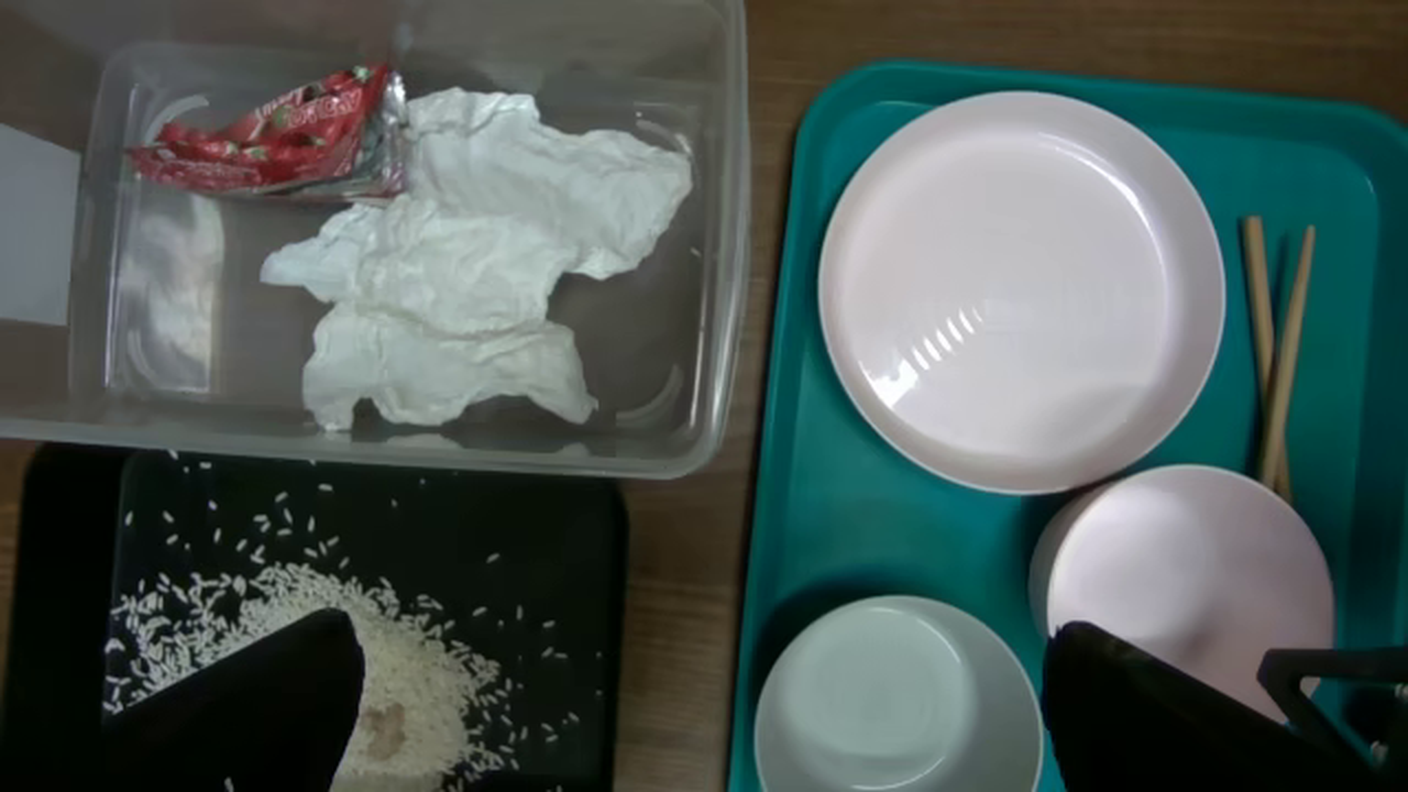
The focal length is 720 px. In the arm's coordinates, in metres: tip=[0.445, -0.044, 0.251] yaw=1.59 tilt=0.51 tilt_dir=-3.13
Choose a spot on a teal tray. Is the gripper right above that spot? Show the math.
Teal tray: pixel (867, 529)
Spot straight below the gripper: (702, 494)
Gap right in the image ≈ 0.081 m
Gap up in the image ≈ -0.017 m
Image right, in the arm's axes = (cos(yaw), sin(yaw)) = (cos(1.59), sin(1.59)) = (-0.019, 1.000)
Image up, in the arm's axes = (-sin(yaw), cos(yaw)) = (-1.000, -0.019)
Move = gap right * image right + gap up * image up = 0.081 * (-0.019, 1.000) + (-0.017) * (-1.000, -0.019) = (0.015, 0.081) m
Target = tip + move = (0.445, -0.044) + (0.015, 0.081) = (0.460, 0.037) m
Length of the move = sqrt(0.015^2 + 0.081^2) = 0.082 m
Lined up (within 0.02 m)? 0.082 >= 0.02, so no
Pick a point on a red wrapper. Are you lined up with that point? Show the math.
Red wrapper: pixel (311, 146)
Spot straight below the gripper: (702, 494)
Gap right in the image ≈ -0.176 m
Gap up in the image ≈ 0.156 m
Image right, in the arm's axes = (cos(yaw), sin(yaw)) = (cos(1.59), sin(1.59)) = (-0.019, 1.000)
Image up, in the arm's axes = (-sin(yaw), cos(yaw)) = (-1.000, -0.019)
Move = gap right * image right + gap up * image up = -0.176 * (-0.019, 1.000) + 0.156 * (-1.000, -0.019) = (-0.153, -0.179) m
Target = tip + move = (0.445, -0.044) + (-0.153, -0.179) = (0.292, -0.223) m
Length of the move = sqrt((-0.153)^2 + (-0.179)^2) = 0.235 m
Lined up (within 0.02 m)? 0.235 >= 0.02, so no
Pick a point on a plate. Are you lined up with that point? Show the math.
Plate: pixel (1024, 287)
Spot straight below the gripper: (702, 494)
Gap right in the image ≈ 0.156 m
Gap up in the image ≈ 0.102 m
Image right, in the arm's axes = (cos(yaw), sin(yaw)) = (cos(1.59), sin(1.59)) = (-0.019, 1.000)
Image up, in the arm's axes = (-sin(yaw), cos(yaw)) = (-1.000, -0.019)
Move = gap right * image right + gap up * image up = 0.156 * (-0.019, 1.000) + 0.102 * (-1.000, -0.019) = (-0.105, 0.154) m
Target = tip + move = (0.445, -0.044) + (-0.105, 0.154) = (0.340, 0.110) m
Length of the move = sqrt((-0.105)^2 + 0.154^2) = 0.186 m
Lined up (within 0.02 m)? 0.186 >= 0.02, so no
